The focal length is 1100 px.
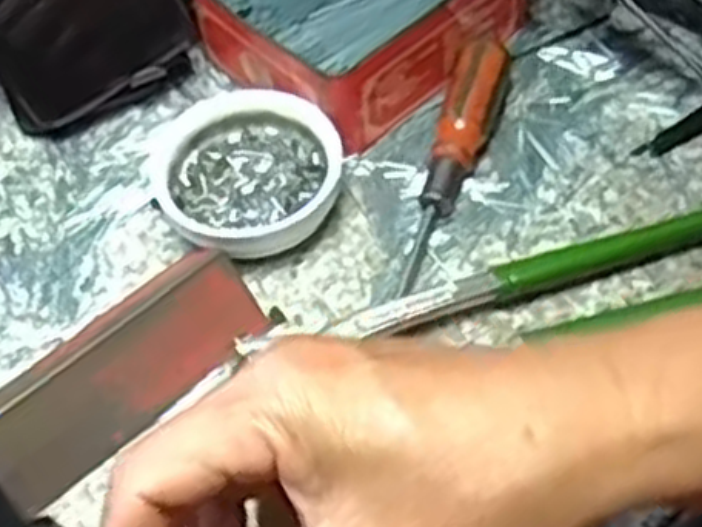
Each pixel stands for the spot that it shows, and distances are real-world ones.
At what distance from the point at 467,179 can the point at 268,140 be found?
0.083m

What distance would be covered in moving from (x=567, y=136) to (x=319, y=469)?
0.249m

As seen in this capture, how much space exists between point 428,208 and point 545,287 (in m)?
0.055

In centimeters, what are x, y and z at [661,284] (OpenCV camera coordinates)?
(11.5, 0.8, 40.8)

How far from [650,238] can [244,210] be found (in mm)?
156

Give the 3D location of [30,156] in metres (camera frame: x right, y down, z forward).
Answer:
(-0.139, -0.046, 0.471)

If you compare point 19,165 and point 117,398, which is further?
point 19,165

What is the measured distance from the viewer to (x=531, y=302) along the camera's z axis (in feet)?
1.343

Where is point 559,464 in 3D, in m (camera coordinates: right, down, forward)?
(0.046, 0.044, 0.243)

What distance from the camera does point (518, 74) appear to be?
48.1 cm

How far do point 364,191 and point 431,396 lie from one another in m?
0.208

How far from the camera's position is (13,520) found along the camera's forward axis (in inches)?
9.21

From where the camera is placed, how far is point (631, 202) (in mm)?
435

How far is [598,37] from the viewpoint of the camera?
0.492 metres

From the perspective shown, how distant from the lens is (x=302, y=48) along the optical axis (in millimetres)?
450

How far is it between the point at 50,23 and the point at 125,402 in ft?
1.221

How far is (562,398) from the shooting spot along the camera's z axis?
0.250 m

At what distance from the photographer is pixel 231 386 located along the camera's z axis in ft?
0.832

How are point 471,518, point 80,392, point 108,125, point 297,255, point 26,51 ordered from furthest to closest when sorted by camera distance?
point 26,51 → point 108,125 → point 297,255 → point 80,392 → point 471,518

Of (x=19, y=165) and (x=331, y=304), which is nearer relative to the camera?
(x=331, y=304)

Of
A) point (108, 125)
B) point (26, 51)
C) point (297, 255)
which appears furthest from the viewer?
point (26, 51)

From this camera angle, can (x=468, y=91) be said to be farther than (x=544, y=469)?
Yes

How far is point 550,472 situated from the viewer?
0.243 m
